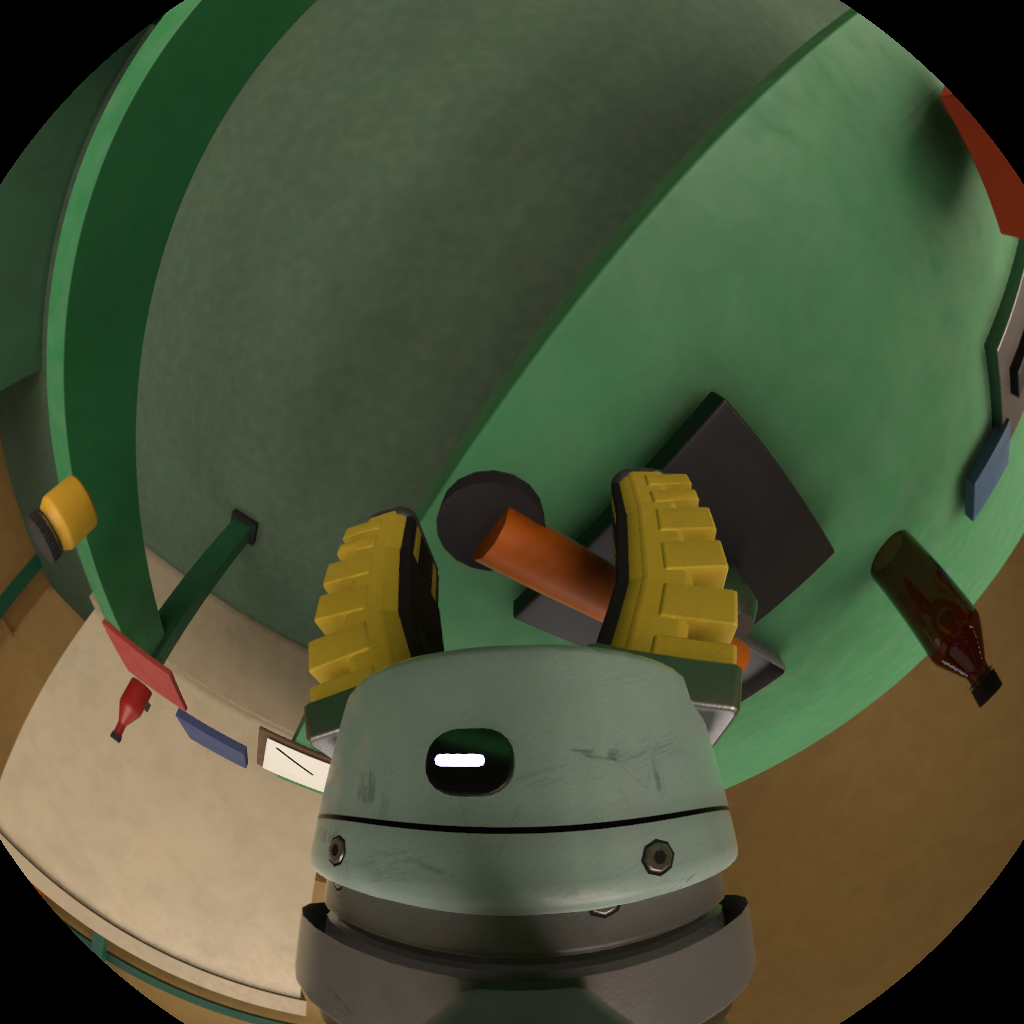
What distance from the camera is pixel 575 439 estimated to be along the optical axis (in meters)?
0.19

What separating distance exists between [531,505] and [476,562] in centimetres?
3.0

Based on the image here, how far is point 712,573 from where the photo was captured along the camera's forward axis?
0.07m

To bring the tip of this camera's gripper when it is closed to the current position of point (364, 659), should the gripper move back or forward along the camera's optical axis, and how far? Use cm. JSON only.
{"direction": "back", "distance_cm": 5.1}

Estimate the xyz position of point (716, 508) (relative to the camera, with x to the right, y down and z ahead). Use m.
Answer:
(0.114, -0.002, 0.183)

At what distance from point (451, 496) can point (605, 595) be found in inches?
2.47

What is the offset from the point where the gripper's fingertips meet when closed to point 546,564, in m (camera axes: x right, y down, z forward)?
(0.009, 0.006, -0.003)

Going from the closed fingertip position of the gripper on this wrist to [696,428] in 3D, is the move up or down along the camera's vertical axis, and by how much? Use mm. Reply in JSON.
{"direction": "up", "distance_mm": 51}

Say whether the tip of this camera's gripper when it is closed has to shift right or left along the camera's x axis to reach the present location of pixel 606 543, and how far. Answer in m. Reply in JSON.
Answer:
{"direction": "right", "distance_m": 0.050}

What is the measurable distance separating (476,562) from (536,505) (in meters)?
0.03

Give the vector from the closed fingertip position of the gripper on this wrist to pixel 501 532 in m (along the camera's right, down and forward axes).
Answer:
(-0.005, -0.004, -0.008)

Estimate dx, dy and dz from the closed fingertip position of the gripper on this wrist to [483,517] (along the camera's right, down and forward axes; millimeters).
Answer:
(-11, -8, -1)

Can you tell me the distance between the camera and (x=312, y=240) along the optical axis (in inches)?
28.66

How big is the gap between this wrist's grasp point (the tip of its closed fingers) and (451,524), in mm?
23

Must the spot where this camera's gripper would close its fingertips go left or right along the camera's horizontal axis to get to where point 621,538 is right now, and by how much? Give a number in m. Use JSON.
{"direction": "right", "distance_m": 0.025}

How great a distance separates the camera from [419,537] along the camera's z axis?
0.12 metres

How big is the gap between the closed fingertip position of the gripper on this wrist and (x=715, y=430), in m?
0.12

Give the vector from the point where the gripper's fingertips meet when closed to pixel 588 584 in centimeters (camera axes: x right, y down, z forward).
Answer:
(2.4, 1.4, 0.3)

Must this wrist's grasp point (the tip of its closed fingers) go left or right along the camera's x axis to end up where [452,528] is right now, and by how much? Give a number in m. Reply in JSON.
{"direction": "left", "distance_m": 0.022}

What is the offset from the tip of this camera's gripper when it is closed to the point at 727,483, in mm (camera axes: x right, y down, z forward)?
(114, -26, 56)
